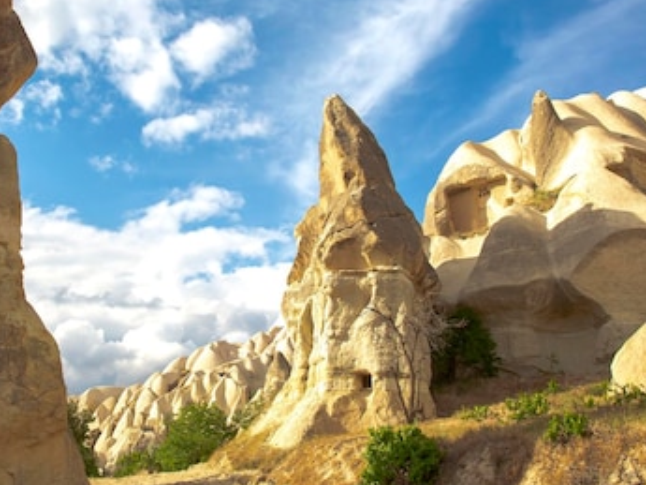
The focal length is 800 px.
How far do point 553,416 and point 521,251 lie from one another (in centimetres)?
1352

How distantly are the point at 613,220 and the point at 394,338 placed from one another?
1106cm

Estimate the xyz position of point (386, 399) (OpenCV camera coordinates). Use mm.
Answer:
(1501, 3813, 20109)

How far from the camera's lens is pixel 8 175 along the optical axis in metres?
13.2

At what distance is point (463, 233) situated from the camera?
35527 mm

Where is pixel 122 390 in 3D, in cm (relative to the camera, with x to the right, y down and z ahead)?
(-1513, 1119, 5975)

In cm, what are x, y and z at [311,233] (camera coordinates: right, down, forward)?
(-42, -34, 2818)

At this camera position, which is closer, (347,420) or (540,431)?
(540,431)

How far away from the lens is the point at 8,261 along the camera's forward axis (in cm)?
1265

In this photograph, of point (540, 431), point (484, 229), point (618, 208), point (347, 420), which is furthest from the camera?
point (484, 229)

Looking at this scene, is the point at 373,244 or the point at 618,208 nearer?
the point at 373,244

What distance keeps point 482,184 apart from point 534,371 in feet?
37.7

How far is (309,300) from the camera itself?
921 inches

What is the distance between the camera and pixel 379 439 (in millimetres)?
16016

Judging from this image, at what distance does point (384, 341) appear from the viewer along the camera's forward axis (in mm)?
20804

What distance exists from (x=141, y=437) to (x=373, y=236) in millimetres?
25821

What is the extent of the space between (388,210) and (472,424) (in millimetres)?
7062

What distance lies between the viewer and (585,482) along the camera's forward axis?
42.2ft

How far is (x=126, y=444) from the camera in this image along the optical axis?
4283 centimetres

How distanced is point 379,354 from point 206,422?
10.0 m

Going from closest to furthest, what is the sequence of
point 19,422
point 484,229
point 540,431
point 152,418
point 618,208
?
point 19,422 → point 540,431 → point 618,208 → point 484,229 → point 152,418

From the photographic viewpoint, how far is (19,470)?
37.5ft

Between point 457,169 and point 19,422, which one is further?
point 457,169
